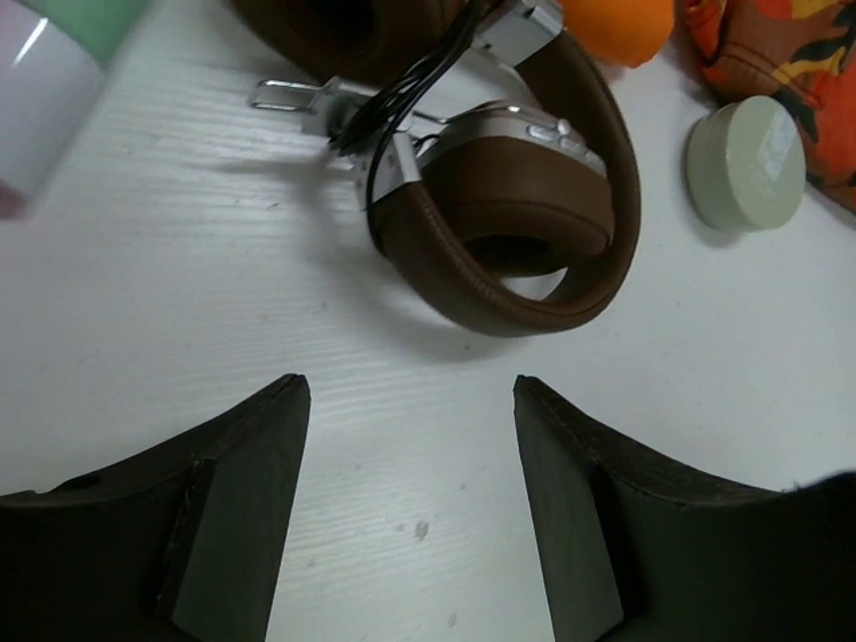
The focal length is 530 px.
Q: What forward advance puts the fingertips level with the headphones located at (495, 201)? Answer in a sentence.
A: For the fingertips to be even with the headphones located at (495, 201), the arm must advance 2.2 in.
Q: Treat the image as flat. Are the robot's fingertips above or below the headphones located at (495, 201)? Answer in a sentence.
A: The robot's fingertips appear below the headphones located at (495, 201) in the image.
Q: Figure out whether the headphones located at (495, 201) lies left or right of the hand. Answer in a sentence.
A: Horizontally, the headphones located at (495, 201) is offset from the gripper to the right.
